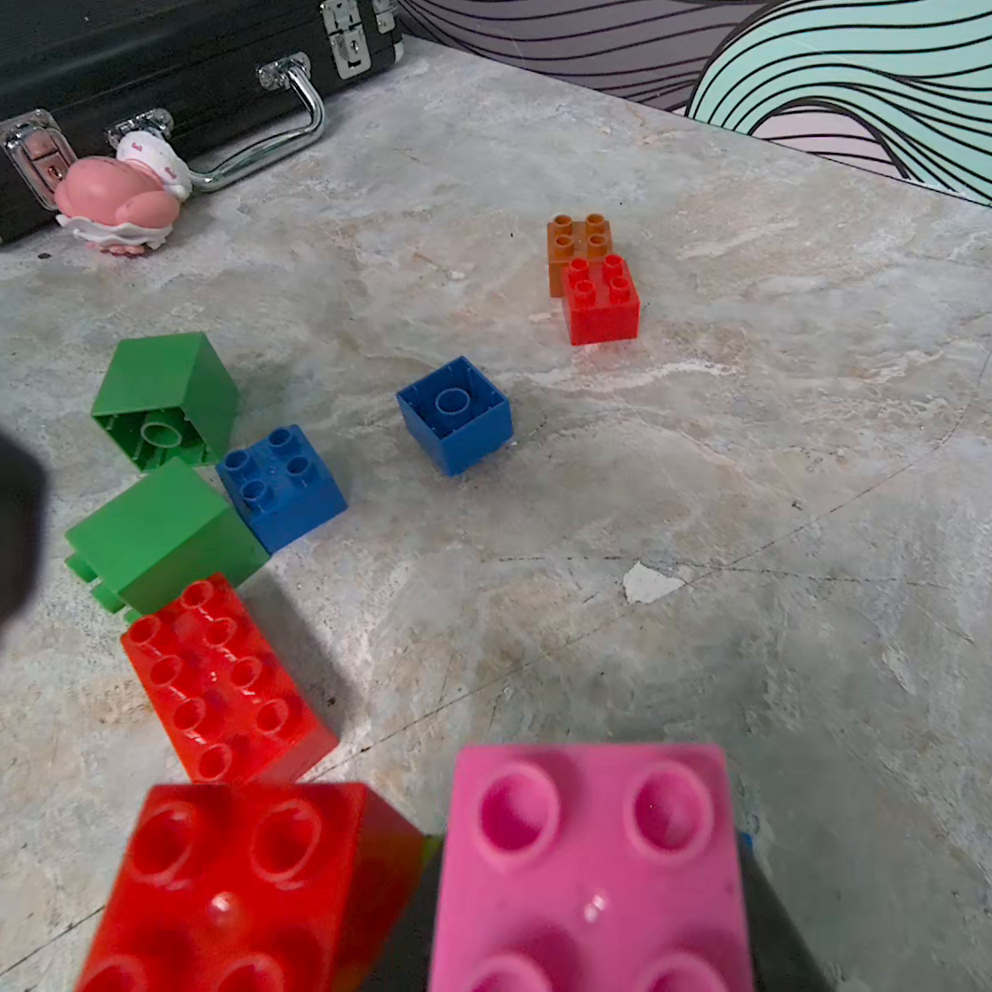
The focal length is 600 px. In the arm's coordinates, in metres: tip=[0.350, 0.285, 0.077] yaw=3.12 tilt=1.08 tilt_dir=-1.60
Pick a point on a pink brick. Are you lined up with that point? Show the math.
Pink brick: pixel (590, 891)
Going straight down, the gripper lands at: (581, 846)
Error right in the picture ≈ 0.000 m
Error up in the picture ≈ -0.009 m
Picture right, in the arm's axes = (cos(yaw), sin(yaw)) = (cos(3.12), sin(3.12)) = (-1.000, 0.022)
Picture up, in the arm's axes = (-sin(yaw), cos(yaw)) = (-0.022, -1.000)
Move = error right × picture right + error up × picture up = 0.000 × (-1.000, 0.022) + (-0.009) × (-0.022, -1.000) = (0.000, 0.009) m
New position = tip + move = (0.350, 0.285) + (0.000, 0.009) = (0.350, 0.294) m
Length of the move = √(0.000² + 0.009²) = 0.009 m
Lined up (within 0.02 m)? 0.009 < 0.02, so yes
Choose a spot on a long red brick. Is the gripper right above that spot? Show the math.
Long red brick: pixel (220, 679)
Going straight down, the gripper lands at: (581, 846)
Error right in the picture ≈ -0.104 m
Error up in the picture ≈ 0.047 m
Picture right, in the arm's axes = (cos(yaw), sin(yaw)) = (cos(3.12), sin(3.12)) = (-1.000, 0.022)
Picture up, in the arm's axes = (-sin(yaw), cos(yaw)) = (-0.022, -1.000)
Move = error right × picture right + error up × picture up = -0.104 × (-1.000, 0.022) + 0.047 × (-0.022, -1.000) = (0.103, -0.049) m
New position = tip + move = (0.350, 0.285) + (0.103, -0.049) = (0.453, 0.236) m
Length of the move = √(0.103² + (-0.049)²) = 0.114 m
Lined up (within 0.02 m)? 0.114 ≥ 0.02, so no
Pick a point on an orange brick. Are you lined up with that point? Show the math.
Orange brick: pixel (578, 239)
Going straight down, the gripper lands at: (581, 846)
Error right in the picture ≈ -0.002 m
Error up in the picture ≈ 0.262 m
Picture right, in the arm's axes = (cos(yaw), sin(yaw)) = (cos(3.12), sin(3.12)) = (-1.000, 0.022)
Picture up, in the arm's axes = (-sin(yaw), cos(yaw)) = (-0.022, -1.000)
Move = error right × picture right + error up × picture up = -0.002 × (-1.000, 0.022) + 0.262 × (-0.022, -1.000) = (-0.004, -0.262) m
New position = tip + move = (0.350, 0.285) + (-0.004, -0.262) = (0.346, 0.023) m
Length of the move = √((-0.004)² + (-0.262)²) = 0.262 m
Lined up (within 0.02 m)? 0.262 ≥ 0.02, so no
